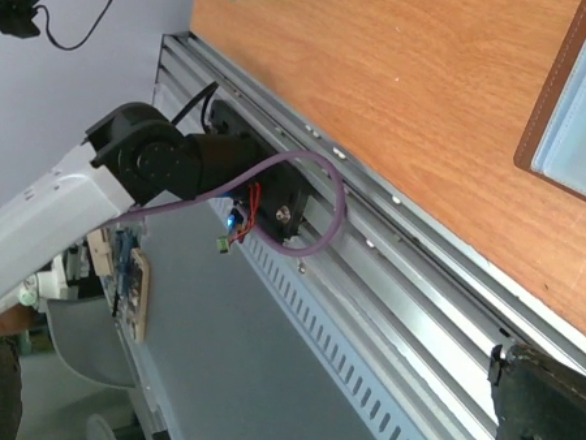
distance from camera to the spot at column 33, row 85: 65.9 cm
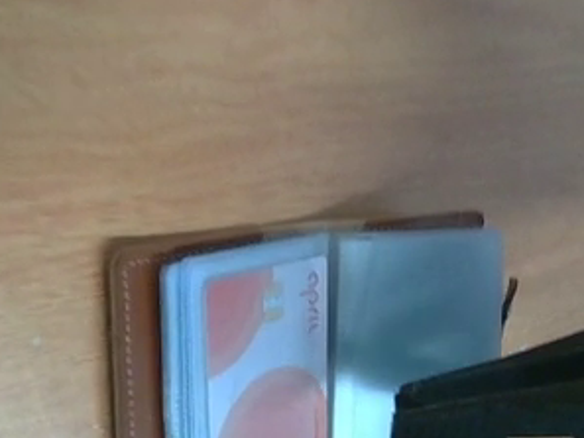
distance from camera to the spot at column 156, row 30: 20.5 cm
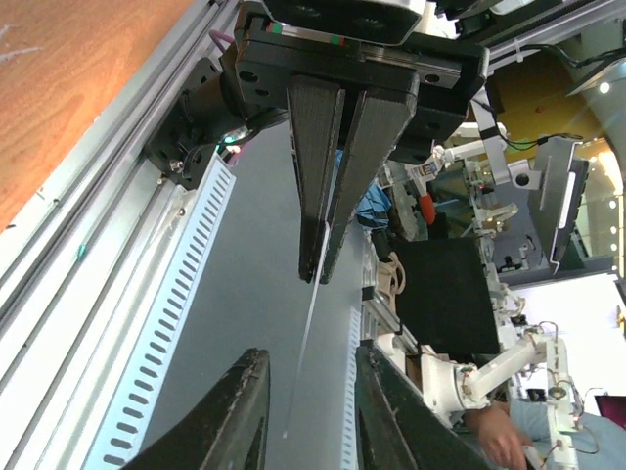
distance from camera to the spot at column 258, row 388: 8.1 cm
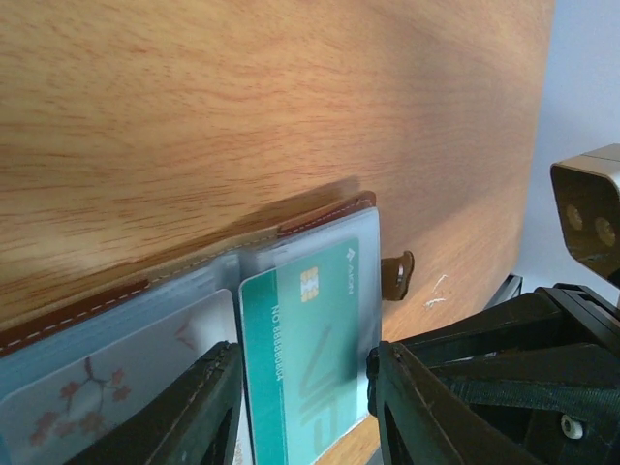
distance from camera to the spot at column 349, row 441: 20.2 cm
